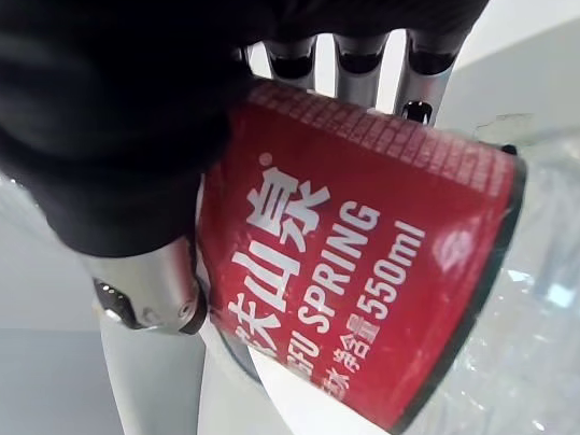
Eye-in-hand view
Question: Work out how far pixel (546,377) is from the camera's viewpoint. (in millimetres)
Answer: 61

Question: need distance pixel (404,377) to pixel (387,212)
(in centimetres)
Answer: 3.2

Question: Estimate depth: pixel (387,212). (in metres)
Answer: 0.062

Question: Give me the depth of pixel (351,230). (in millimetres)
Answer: 62

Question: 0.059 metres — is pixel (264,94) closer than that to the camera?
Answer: no

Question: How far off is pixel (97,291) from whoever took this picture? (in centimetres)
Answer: 7.0

